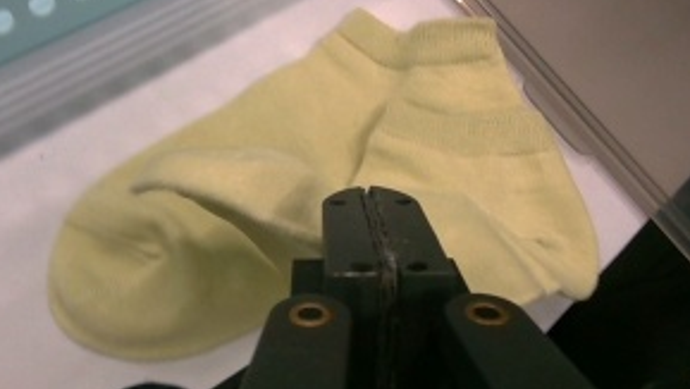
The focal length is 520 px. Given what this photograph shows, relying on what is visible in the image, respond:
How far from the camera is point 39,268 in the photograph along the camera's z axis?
16.3 cm

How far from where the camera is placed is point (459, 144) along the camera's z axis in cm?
20.3

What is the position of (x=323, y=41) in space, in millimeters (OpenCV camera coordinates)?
(-9, -65, 220)

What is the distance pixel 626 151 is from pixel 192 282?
0.190 meters

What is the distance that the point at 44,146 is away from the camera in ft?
0.583

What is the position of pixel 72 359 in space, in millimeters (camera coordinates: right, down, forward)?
(-84, 51, 156)

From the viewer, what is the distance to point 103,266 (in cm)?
16.5

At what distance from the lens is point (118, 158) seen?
183 millimetres

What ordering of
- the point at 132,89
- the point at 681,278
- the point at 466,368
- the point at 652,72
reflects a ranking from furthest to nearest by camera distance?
the point at 652,72, the point at 681,278, the point at 132,89, the point at 466,368

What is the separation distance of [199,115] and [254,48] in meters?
0.039

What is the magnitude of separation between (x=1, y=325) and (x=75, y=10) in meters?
0.112

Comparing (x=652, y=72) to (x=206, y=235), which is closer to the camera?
(x=206, y=235)

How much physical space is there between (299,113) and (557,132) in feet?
0.372

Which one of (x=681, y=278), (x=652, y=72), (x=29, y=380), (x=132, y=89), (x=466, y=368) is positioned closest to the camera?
(x=466, y=368)

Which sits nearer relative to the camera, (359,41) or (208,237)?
(208,237)

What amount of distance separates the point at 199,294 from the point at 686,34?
0.882ft

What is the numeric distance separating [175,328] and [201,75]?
0.098 meters

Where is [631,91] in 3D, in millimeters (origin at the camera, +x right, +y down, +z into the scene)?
(133, -48, 246)

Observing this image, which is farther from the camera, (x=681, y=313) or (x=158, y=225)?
(x=681, y=313)

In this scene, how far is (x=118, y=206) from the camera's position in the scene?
0.569 ft

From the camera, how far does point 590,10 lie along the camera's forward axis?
0.260 meters

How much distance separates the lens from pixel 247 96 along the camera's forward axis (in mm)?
202

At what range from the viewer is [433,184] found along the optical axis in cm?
19.6
